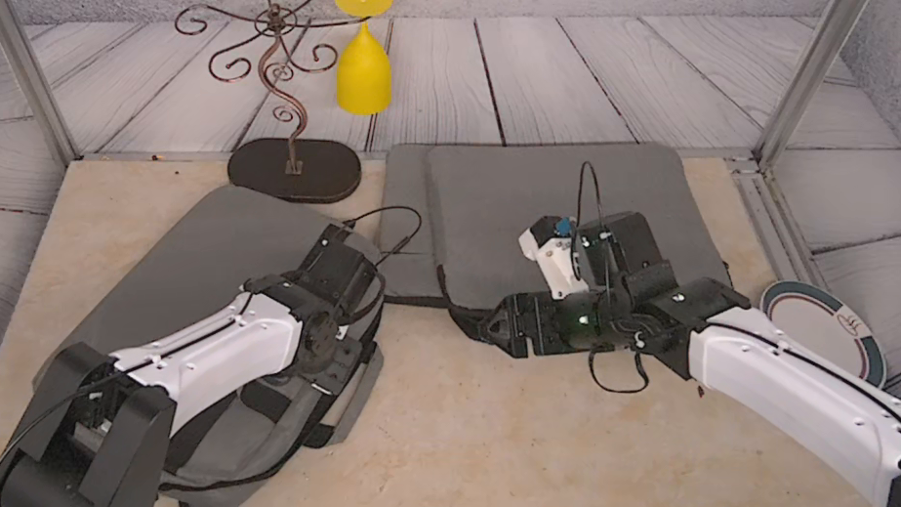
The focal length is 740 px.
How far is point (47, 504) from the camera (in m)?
0.48
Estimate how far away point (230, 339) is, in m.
0.59
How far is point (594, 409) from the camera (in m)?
0.94
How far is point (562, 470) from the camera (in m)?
0.89
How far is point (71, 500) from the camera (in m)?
0.47
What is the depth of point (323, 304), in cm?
68.5
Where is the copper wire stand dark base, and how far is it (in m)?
(291, 169), 1.191 m
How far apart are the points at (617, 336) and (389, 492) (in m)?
0.35
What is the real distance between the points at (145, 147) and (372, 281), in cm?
66.1
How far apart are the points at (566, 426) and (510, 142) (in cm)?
51.0
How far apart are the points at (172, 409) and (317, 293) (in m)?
0.28
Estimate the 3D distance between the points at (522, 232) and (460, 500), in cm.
33.1
